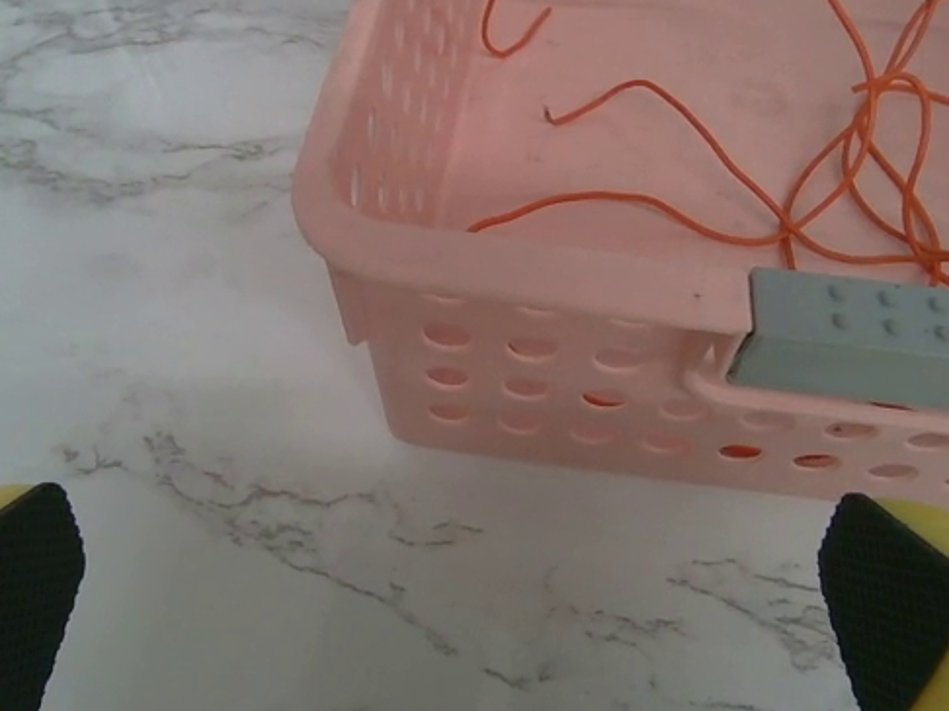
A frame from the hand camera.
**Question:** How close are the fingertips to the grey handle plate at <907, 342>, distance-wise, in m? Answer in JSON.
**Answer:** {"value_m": 0.063}

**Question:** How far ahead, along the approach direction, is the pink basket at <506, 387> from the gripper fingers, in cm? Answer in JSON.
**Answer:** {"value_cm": 4.5}

